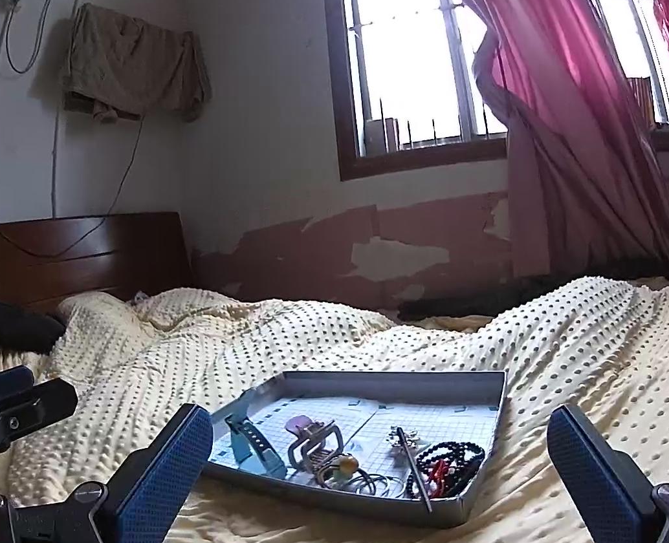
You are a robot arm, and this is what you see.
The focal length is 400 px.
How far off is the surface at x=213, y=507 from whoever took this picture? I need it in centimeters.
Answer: approx. 31.7 cm
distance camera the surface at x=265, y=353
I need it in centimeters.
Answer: approx. 72.6 cm
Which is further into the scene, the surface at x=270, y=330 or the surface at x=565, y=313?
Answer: the surface at x=270, y=330
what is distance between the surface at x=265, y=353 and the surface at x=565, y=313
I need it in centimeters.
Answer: approx. 52.3 cm
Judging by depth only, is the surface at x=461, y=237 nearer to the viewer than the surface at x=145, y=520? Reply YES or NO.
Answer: NO
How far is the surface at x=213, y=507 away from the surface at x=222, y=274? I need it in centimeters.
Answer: approx. 158.8 cm
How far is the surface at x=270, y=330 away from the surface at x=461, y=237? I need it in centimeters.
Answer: approx. 82.6 cm
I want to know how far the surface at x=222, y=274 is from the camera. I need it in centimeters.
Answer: approx. 183.7 cm
